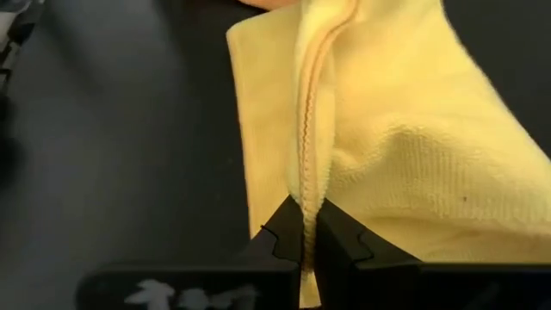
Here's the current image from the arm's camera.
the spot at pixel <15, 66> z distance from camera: 25.9 centimeters.
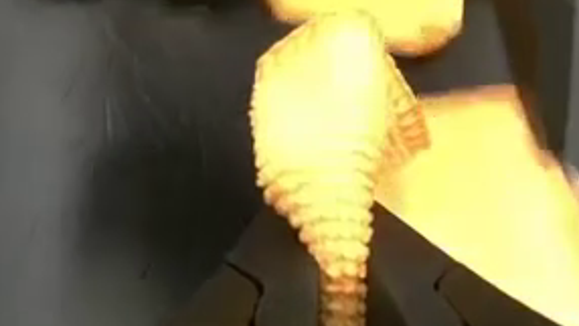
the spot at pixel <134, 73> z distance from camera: 24.1 centimeters.
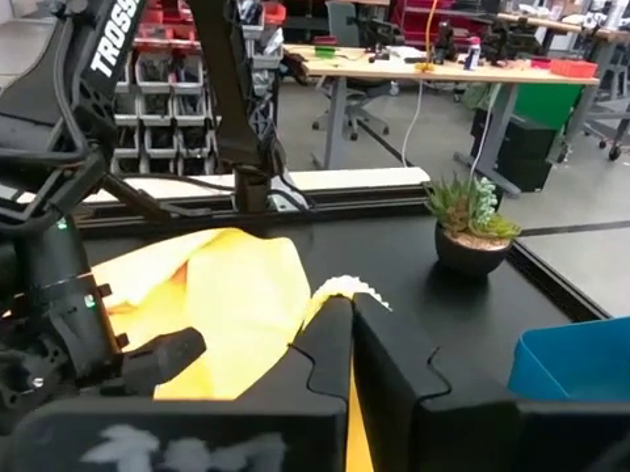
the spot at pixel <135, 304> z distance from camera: 43.9 centimeters.
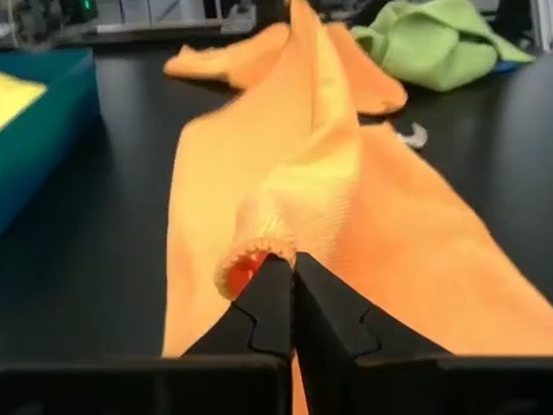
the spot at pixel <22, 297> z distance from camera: 25.0 centimeters.
